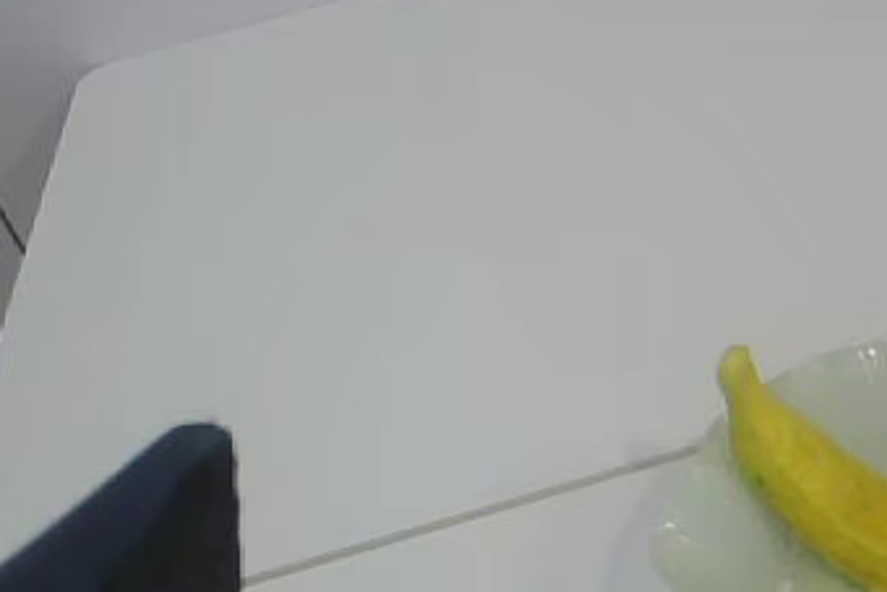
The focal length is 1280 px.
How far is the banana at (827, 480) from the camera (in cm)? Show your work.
Actual size ≈ 3.7 cm
Edge pixels: (791, 526), (848, 455)
Size in the image = √((848 − 791)² + (526 − 455)²) = 91 px
Distance from the camera = focal length × actual size ÷ size in the image = 1280 × 3.7 ÷ 91 = 52.0 cm
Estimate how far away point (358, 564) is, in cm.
59.9
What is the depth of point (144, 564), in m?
0.096
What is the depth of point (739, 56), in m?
0.885
